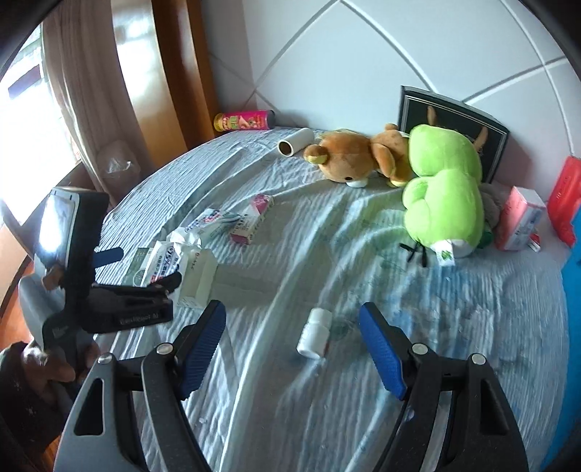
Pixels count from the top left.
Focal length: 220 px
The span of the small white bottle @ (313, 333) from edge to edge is 2.8 centimeters.
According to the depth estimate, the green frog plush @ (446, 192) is 24.1 centimeters from the camera.
